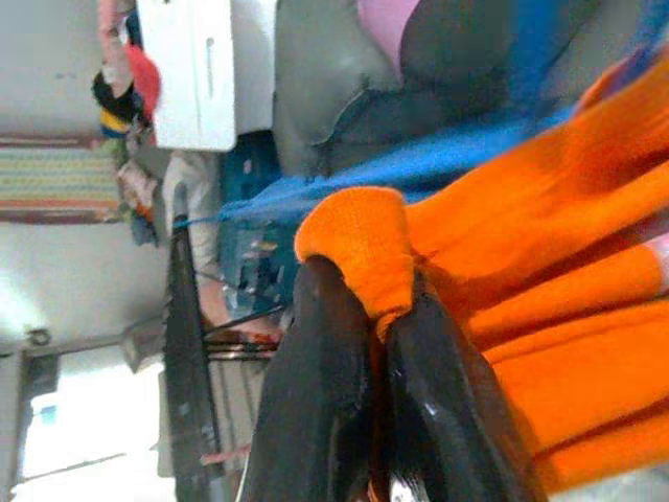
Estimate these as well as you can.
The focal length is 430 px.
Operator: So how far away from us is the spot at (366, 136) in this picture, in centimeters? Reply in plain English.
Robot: It's 88.5 cm away.
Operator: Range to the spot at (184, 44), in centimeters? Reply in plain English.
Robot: Somewhere near 89.6 cm.
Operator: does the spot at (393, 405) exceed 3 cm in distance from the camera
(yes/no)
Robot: Yes.
